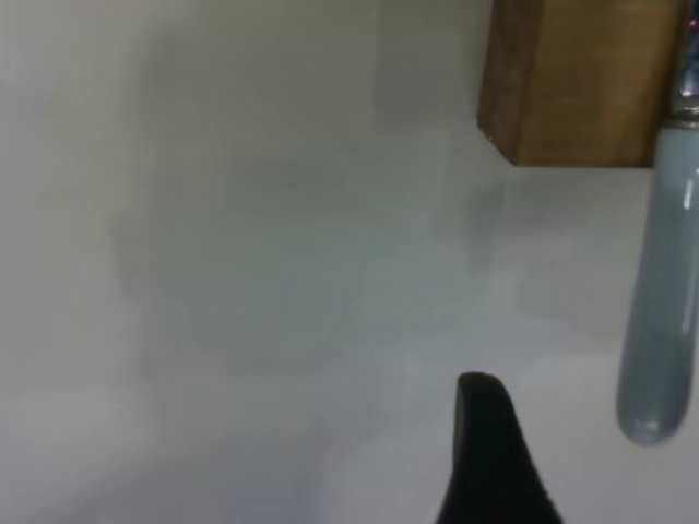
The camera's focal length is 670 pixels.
Can you tell how far pixel (318,227) is from the camera?
Options: 16 cm | 4 cm | 8 cm
16 cm
Report the depth value at pixel (522,274).
Options: 11 cm | 17 cm
17 cm
How far away does pixel (427,394) sit from the point where this was shot?
Options: 33 cm | 19 cm
19 cm
Determine whether pixel (113,328) is positioned at a distance of less than 12 cm from the camera.
Options: Yes | No
No
